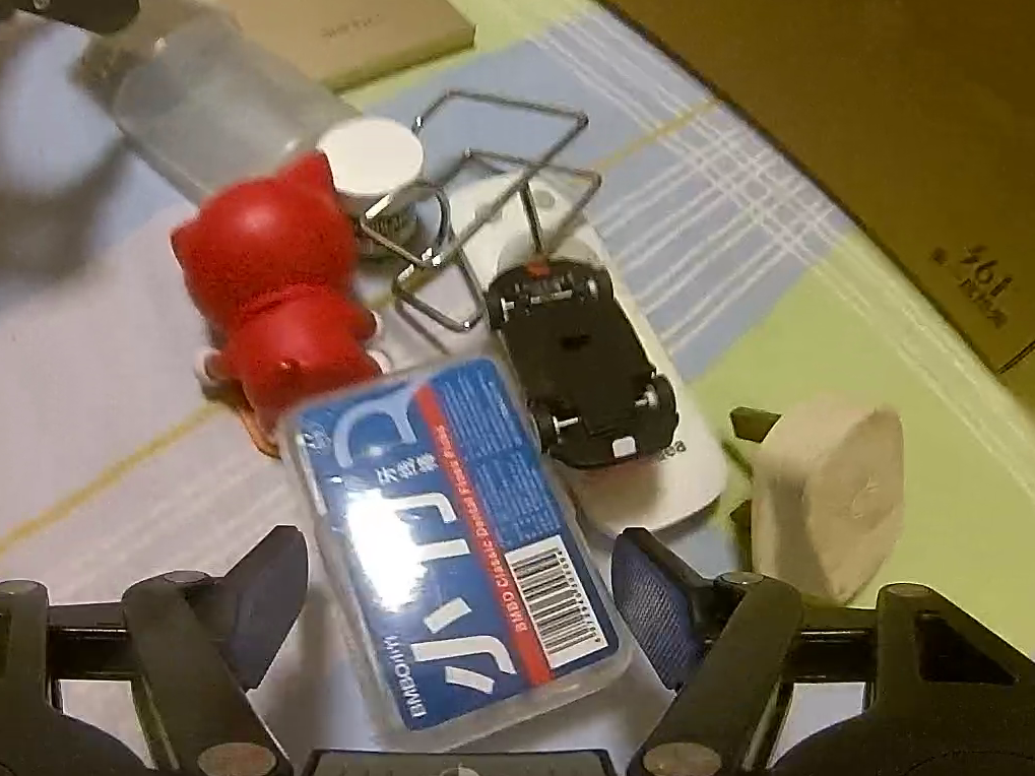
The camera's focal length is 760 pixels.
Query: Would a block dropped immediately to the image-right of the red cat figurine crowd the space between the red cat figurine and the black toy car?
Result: yes
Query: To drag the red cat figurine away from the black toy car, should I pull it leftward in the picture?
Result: yes
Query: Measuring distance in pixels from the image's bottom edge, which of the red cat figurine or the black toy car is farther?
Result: the red cat figurine
